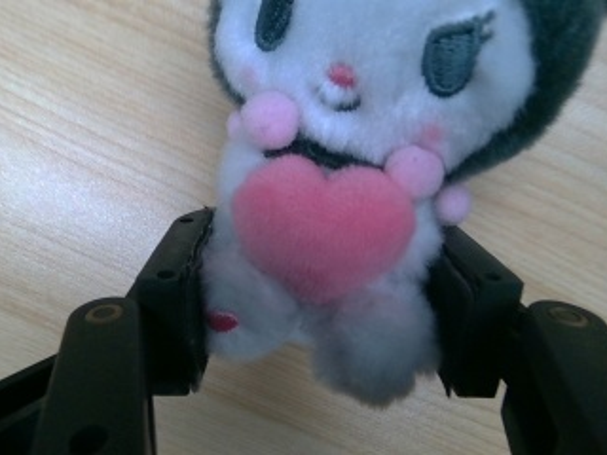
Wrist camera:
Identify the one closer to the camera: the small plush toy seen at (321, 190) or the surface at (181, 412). the small plush toy seen at (321, 190)
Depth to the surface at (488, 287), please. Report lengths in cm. around 7.0 cm
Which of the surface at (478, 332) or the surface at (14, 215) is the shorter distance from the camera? the surface at (478, 332)
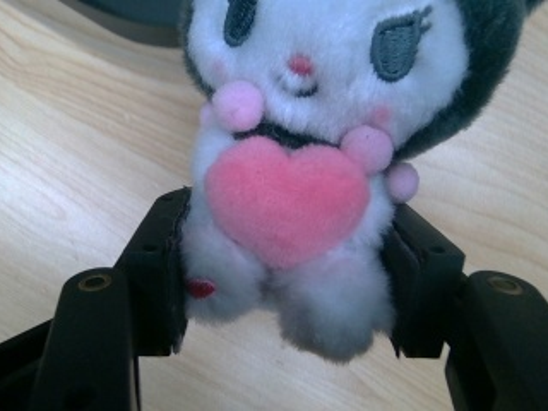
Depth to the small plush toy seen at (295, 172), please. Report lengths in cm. around 5.9 cm
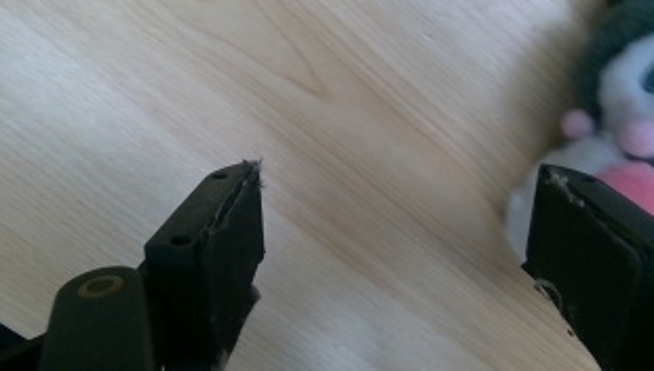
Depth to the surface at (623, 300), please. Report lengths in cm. around 6.8 cm
